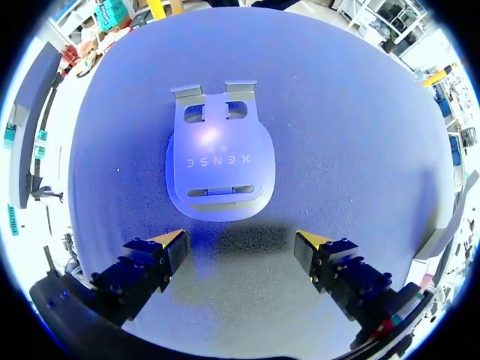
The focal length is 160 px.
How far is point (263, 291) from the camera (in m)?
0.110
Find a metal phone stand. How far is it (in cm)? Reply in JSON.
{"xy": [219, 169], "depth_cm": 9.8}
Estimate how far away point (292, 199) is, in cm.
11.7
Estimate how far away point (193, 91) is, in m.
0.094
